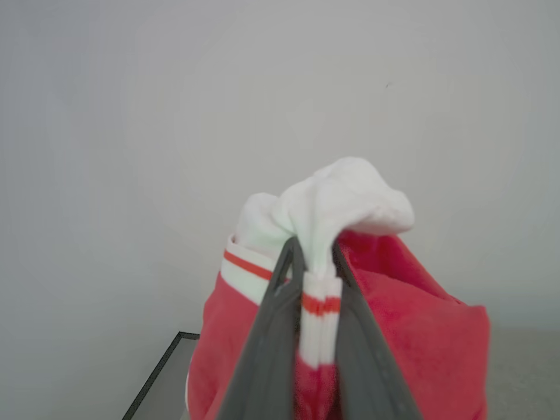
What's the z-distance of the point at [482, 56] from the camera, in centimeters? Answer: Its depth is about 32.9 centimeters.
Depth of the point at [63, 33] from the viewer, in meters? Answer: I'd say 0.495 meters.
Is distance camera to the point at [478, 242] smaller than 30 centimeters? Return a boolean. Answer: False
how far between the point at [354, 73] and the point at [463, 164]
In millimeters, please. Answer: Close to 211 millimeters.
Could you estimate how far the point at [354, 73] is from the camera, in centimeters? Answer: Looks like 38.8 centimeters.
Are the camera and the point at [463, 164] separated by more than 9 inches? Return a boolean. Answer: True
